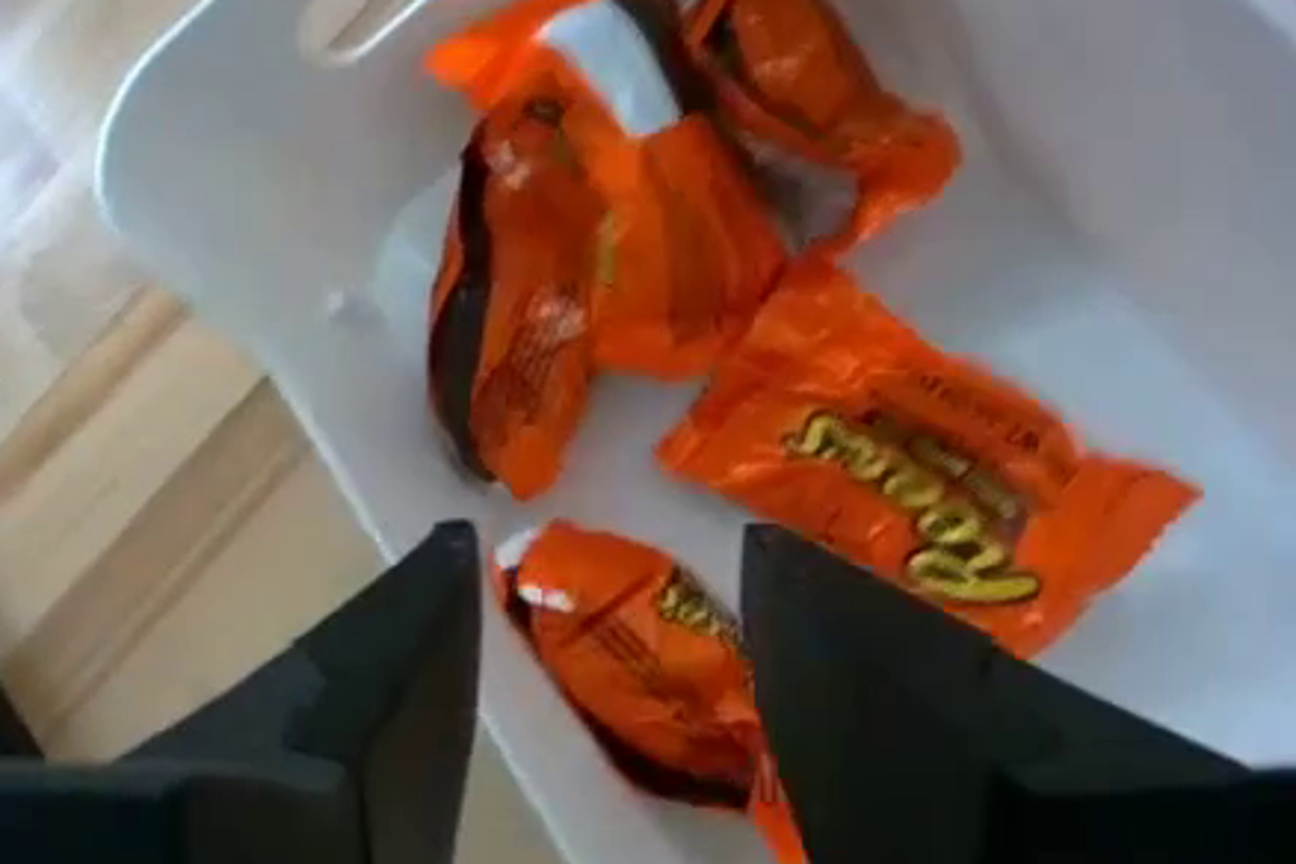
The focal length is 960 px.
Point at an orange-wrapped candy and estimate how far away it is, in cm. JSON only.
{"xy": [809, 108], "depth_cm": 18.0}
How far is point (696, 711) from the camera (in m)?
0.172
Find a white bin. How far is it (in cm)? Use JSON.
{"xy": [1185, 250], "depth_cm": 15.6}
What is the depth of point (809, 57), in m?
0.182
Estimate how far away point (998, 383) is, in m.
0.155
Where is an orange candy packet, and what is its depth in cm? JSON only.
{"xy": [856, 433], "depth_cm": 16.1}
